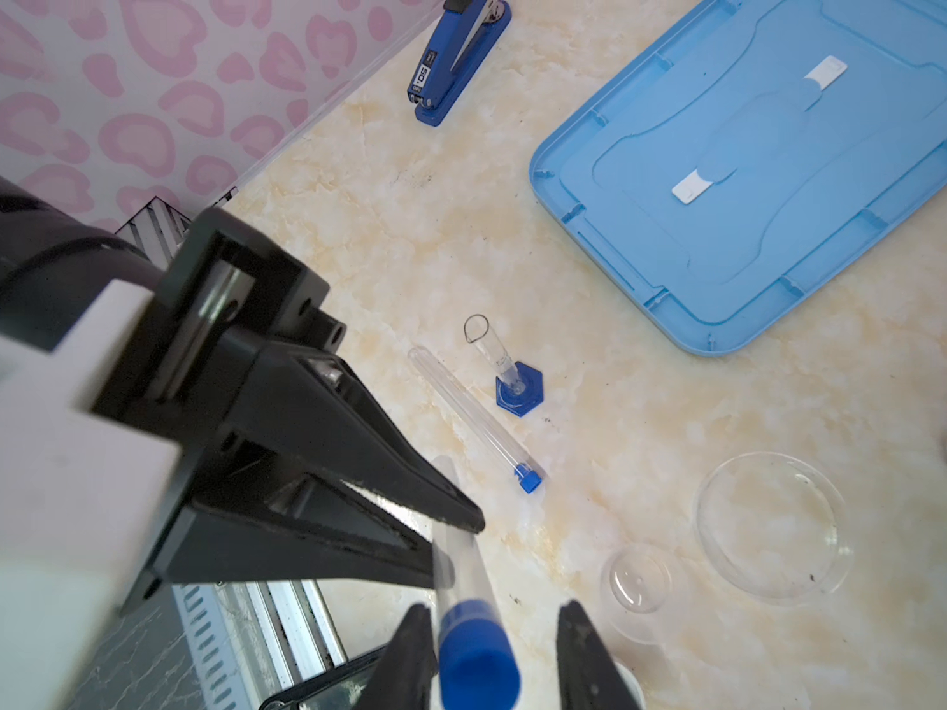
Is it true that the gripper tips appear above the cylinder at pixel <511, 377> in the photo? No.
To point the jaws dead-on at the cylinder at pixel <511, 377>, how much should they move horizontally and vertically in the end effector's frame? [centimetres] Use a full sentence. Aligning the claw with the cylinder at pixel <511, 377> in the gripper's frame takes 2.1 centimetres to the right and 6.6 centimetres down.
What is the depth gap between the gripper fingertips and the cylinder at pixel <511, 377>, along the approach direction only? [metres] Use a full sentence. The remaining forward travel before the fingers are even with the cylinder at pixel <511, 377> is 0.251 metres.
